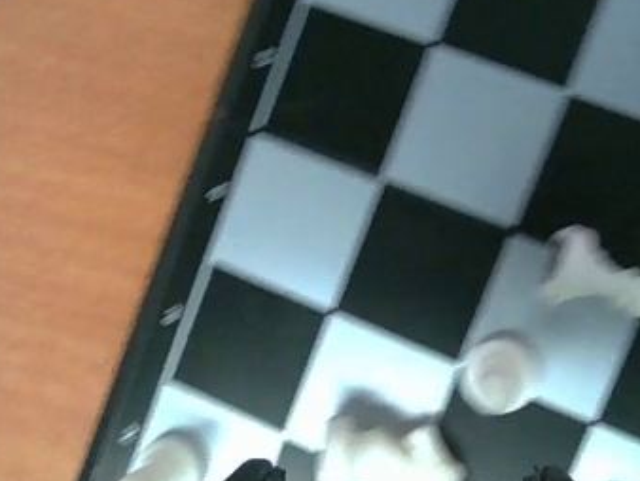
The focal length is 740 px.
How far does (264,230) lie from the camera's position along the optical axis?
0.18 meters

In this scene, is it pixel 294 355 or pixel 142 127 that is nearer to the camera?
pixel 294 355

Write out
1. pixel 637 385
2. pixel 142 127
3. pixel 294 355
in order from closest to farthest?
pixel 637 385 < pixel 294 355 < pixel 142 127

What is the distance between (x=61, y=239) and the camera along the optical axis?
20.9 cm

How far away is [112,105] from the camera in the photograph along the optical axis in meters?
0.20

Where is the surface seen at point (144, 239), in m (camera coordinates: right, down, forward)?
(-0.046, 0.000, 0.203)

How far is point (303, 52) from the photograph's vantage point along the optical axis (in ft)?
0.57

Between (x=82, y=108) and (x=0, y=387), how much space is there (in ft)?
0.26

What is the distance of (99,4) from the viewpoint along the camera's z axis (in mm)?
206

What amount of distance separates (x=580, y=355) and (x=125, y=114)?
0.432ft

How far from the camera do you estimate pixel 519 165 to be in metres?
0.16

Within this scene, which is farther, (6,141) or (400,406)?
(6,141)

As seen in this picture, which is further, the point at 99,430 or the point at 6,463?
the point at 6,463

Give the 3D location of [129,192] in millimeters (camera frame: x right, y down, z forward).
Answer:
(-50, -13, 204)

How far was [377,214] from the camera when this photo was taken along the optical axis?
16.8 cm

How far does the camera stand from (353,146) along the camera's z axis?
17.0 cm

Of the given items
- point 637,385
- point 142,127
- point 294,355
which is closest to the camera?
point 637,385

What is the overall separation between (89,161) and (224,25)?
5.2 cm

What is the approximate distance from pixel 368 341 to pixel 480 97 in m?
0.06

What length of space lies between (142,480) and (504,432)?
80 mm

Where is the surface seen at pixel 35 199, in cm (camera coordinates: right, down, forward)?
(-7.7, -1.1, 21.2)

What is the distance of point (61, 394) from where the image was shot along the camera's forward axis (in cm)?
21.0

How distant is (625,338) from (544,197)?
35 millimetres
